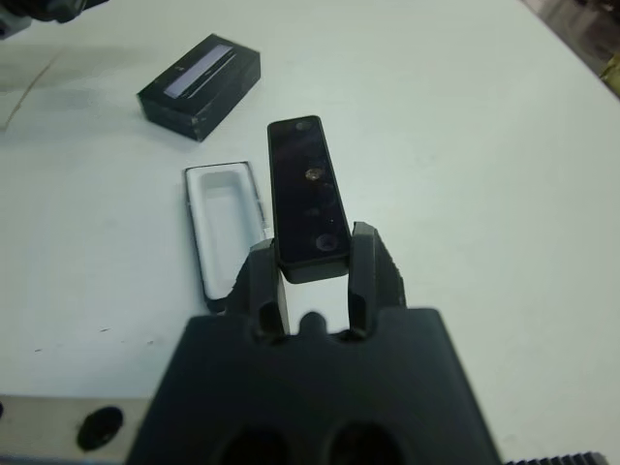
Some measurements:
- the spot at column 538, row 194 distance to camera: 292 mm
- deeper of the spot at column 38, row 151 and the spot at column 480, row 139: The spot at column 480, row 139
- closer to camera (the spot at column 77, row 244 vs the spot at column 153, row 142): The spot at column 77, row 244
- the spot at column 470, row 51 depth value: 404 mm
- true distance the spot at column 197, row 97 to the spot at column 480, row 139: 290 mm
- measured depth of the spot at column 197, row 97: 240 mm
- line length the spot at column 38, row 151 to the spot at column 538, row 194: 452 mm
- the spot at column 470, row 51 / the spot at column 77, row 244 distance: 514 mm
